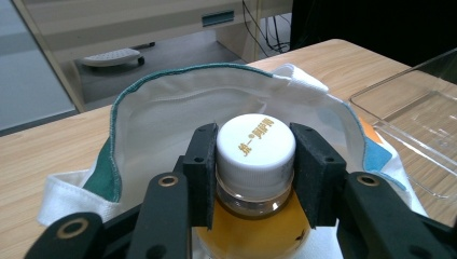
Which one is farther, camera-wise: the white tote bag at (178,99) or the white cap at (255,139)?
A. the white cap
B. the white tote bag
B.
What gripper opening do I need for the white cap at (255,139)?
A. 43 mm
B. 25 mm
B.
